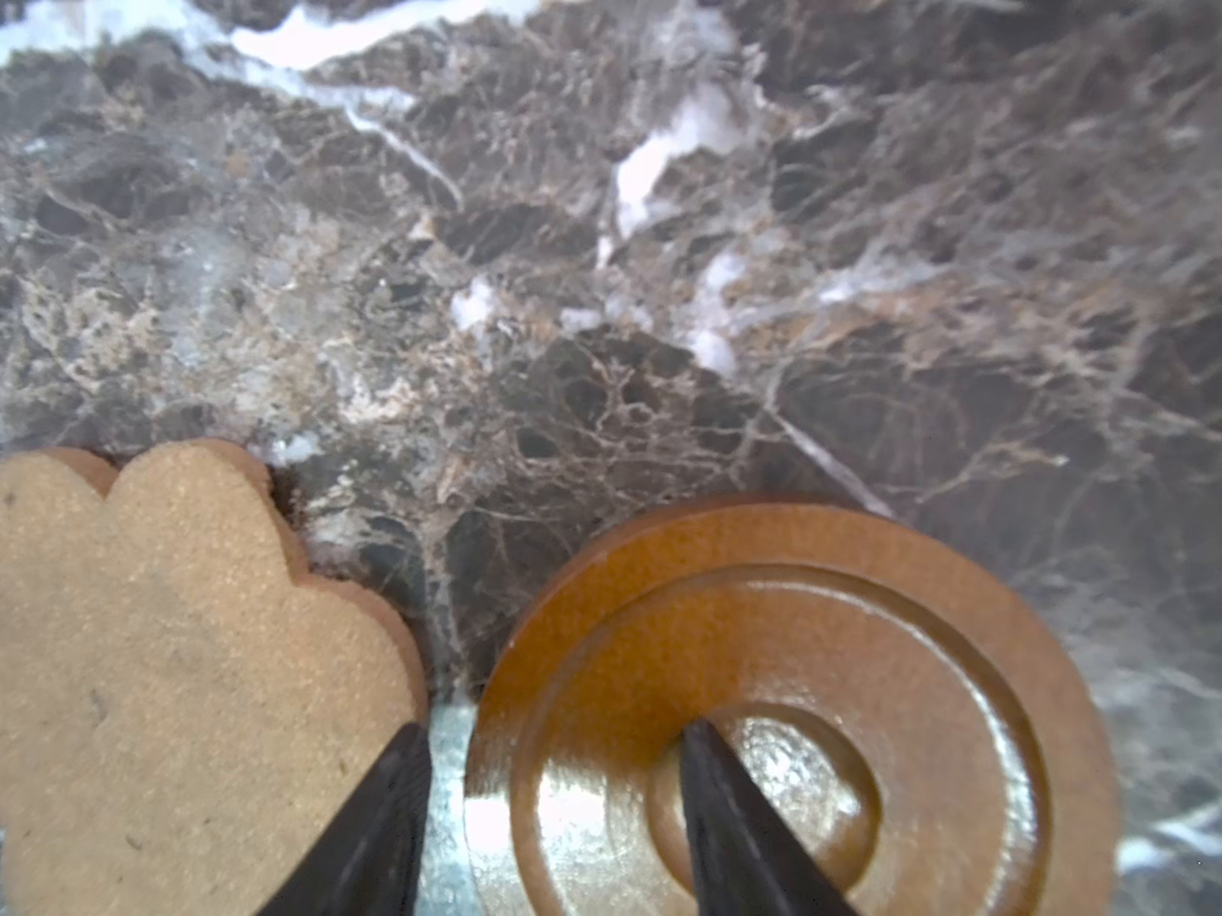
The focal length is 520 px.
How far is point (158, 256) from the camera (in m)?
0.102
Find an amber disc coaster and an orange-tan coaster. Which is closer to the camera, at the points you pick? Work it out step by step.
Amber disc coaster: pixel (894, 698), depth ≈ 8.5 cm
Orange-tan coaster: pixel (161, 695), depth ≈ 10.8 cm
Depths: 8.5 < 10.8
Answer: amber disc coaster
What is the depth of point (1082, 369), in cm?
8.5
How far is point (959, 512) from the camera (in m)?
0.090
